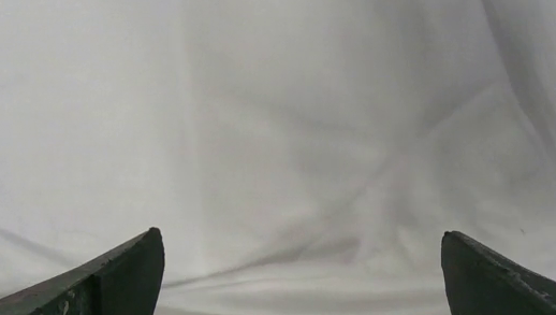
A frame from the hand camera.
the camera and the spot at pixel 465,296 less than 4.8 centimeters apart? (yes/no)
no

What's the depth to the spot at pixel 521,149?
approximately 0.163 meters

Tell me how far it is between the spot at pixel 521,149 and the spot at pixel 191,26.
approximately 0.150 meters

